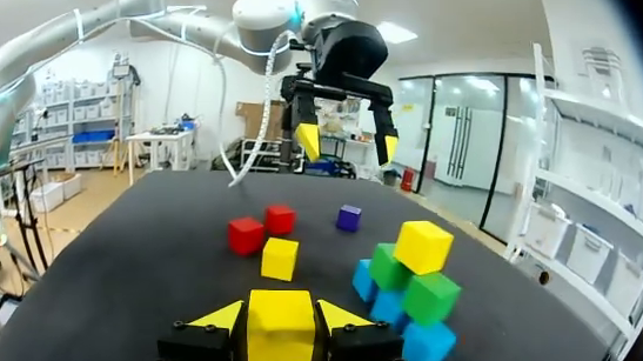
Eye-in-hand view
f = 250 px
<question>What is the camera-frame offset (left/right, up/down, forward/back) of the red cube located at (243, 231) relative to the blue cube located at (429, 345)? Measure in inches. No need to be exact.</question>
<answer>6 left; 3 up; 5 forward</answer>
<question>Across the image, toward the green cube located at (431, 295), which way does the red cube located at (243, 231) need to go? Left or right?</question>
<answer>right</answer>
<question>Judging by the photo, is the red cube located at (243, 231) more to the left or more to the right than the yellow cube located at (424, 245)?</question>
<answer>left</answer>
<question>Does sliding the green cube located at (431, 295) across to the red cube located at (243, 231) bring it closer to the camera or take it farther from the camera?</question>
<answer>farther</answer>
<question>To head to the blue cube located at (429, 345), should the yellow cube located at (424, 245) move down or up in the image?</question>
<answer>down</answer>
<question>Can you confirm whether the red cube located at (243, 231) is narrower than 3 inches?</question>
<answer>Yes.</answer>
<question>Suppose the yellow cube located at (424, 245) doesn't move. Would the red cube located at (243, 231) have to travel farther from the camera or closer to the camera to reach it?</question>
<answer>closer</answer>
